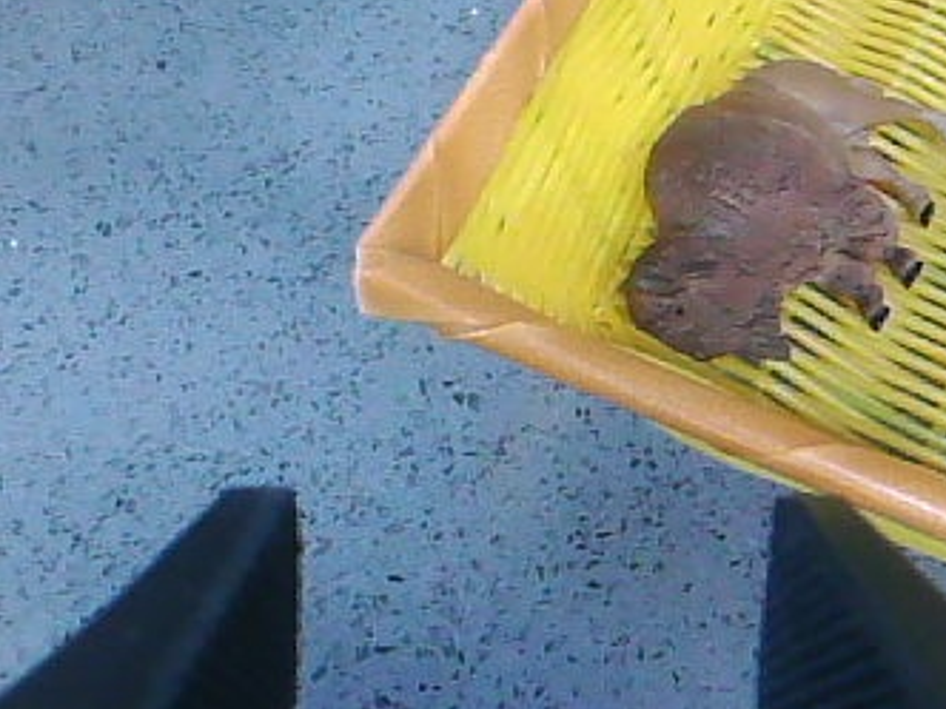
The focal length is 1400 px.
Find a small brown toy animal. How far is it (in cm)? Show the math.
Location: (767, 180)
Edge pixels: (647, 165), (917, 272)
Apparent span = sqrt((917 - 647)^2 + (272 - 165)^2) = 290 px
Actual span: about 6.1 cm
Depth = focal length * actual span / apparent span = 1400 * 6.1 / 290 = 29.4 cm
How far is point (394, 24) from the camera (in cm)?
37.7
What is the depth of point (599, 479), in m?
0.301
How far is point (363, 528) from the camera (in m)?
0.295
